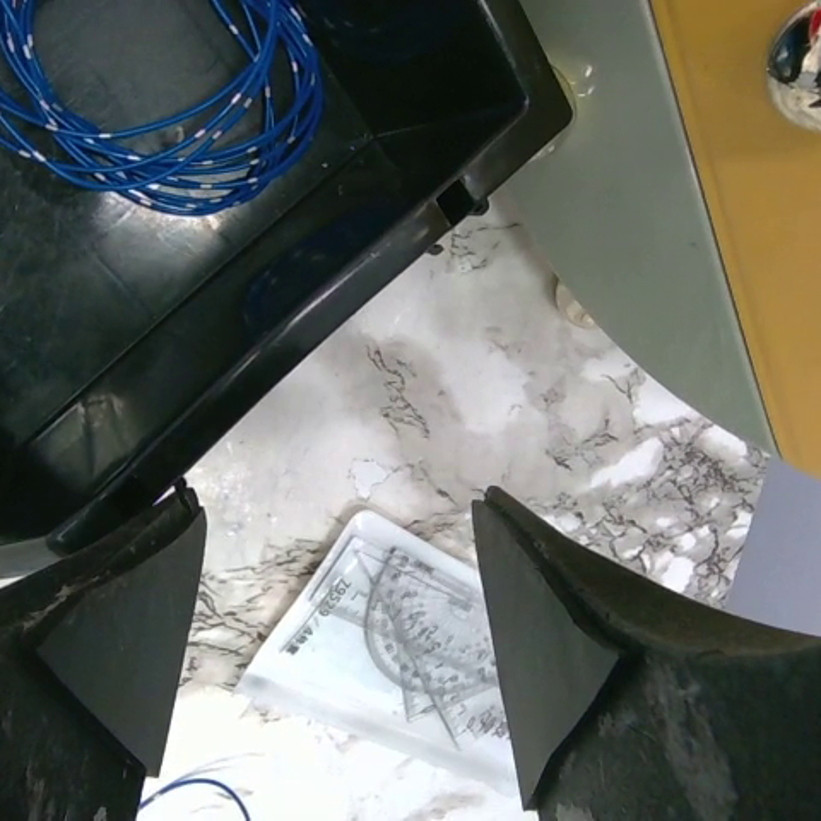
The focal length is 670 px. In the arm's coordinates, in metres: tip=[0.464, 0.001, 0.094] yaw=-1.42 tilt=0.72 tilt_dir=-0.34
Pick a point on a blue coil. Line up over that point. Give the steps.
Blue coil: pixel (206, 175)
Going straight down, the gripper lands at: (253, 421)
Offset right in the picture ≈ -0.013 m
Offset up in the picture ≈ 0.075 m
Picture right, in the arm's axes = (cos(yaw), sin(yaw)) = (cos(-1.42), sin(-1.42)) = (0.150, -0.989)
Picture up, in the arm's axes = (-sin(yaw), cos(yaw)) = (0.989, 0.150)
Move = offset right * picture right + offset up * picture up = -0.013 * (0.150, -0.989) + 0.075 * (0.989, 0.150) = (0.072, 0.024) m
New position = tip + move = (0.464, 0.001) + (0.072, 0.024) = (0.536, 0.025) m
Length of the move = sqrt(0.072^2 + 0.024^2) = 0.076 m
Lined up already (within 0.02 m)? 0.076 >= 0.02, so no
